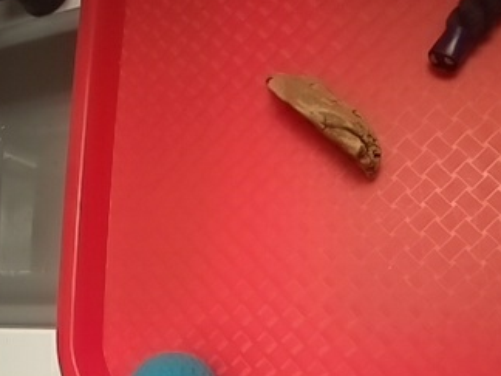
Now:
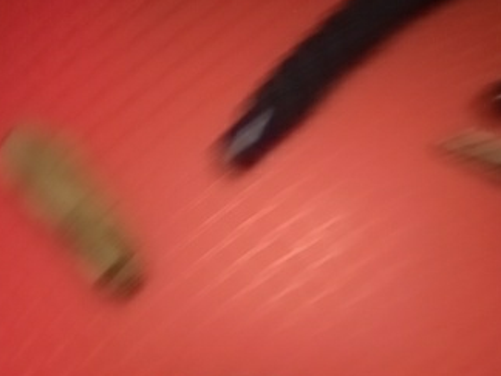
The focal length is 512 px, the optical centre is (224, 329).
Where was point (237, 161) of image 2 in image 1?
[443, 66]
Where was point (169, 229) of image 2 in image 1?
[398, 124]
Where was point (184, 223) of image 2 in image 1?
[410, 118]
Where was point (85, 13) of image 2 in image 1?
out of view
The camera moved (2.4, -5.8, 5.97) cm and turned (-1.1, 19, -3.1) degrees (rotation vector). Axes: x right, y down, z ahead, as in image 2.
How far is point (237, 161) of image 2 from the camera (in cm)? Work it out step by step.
Match in image 1: (443, 66)
Lens distortion: too large to triangulate
Depth ≈ 17.1 cm
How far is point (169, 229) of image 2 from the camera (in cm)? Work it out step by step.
Match in image 1: (398, 124)
Lens distortion: small
Corrected for the turn = (398, 124) rotated by (1.1, -19, 3.1) degrees = (233, 129)
Disparity in y = 129 - 229 = -100 px
Pixels from centre = 129 - 329 = -200 px
Depth = (focal length · move down - pixels from centre · move ahead) / disparity = (512 · (-5.8) - (-200) · 5.97) / (-100) = (-2969.6 - (-1194)) / (-100) = -1775.6 / (-100) = 17.8 cm
